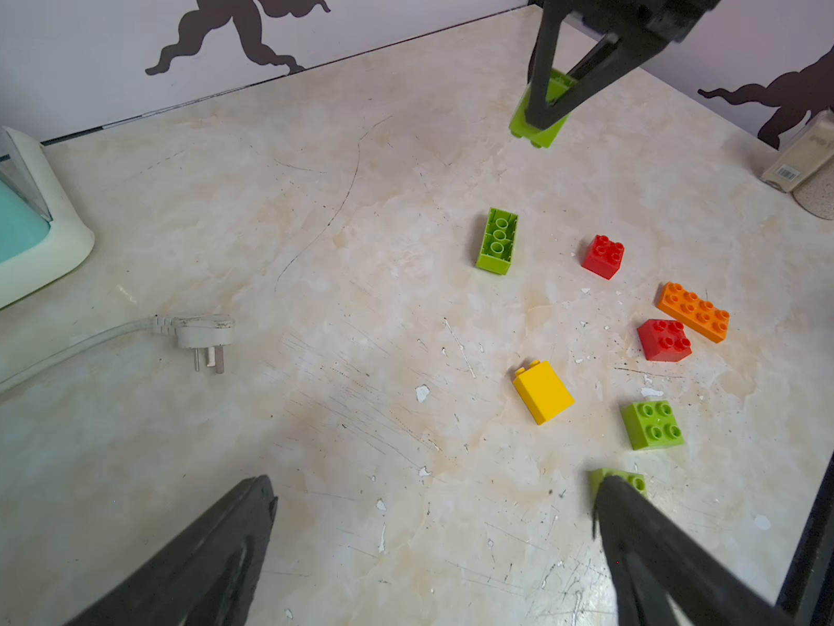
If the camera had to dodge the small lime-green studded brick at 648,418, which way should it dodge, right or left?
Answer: left
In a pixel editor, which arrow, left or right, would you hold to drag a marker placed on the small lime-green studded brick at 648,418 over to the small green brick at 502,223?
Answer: left
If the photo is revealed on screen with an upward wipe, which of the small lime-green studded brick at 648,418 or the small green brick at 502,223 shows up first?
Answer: the small lime-green studded brick
